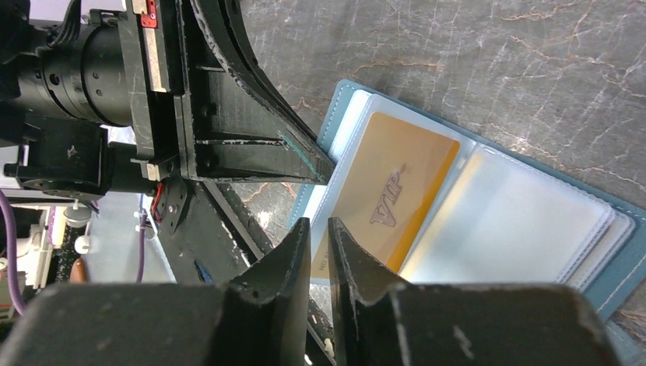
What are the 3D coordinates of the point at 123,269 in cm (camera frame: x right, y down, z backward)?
(-32.6, 14.2, -54.3)

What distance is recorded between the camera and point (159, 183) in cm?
42.6

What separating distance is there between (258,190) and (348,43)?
144mm

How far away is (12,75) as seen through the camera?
181mm

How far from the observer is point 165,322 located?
31 mm

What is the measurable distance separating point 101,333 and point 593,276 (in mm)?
157

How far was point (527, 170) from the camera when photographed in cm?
14.2

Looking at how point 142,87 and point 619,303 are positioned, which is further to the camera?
point 142,87

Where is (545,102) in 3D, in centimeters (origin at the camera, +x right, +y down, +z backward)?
(9.9, -3.6, -14.9)

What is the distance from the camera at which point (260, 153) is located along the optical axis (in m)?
0.19

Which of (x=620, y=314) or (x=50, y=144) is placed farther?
(x=50, y=144)

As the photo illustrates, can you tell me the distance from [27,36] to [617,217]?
278 millimetres

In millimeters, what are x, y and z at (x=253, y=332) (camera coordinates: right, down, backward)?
(-9, 18, -41)

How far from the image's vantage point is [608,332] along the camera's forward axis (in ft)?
0.42

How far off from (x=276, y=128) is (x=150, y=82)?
65mm

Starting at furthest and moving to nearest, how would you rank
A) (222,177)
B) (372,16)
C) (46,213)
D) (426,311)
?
(46,213), (372,16), (222,177), (426,311)

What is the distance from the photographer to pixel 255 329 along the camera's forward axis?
1.65 inches

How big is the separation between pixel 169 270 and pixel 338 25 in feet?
1.12

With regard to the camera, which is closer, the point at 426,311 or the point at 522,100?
the point at 426,311

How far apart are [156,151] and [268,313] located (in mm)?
158

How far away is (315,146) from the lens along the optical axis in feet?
0.61

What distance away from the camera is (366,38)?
22.5 centimetres

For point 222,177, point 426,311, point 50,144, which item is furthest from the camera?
point 50,144
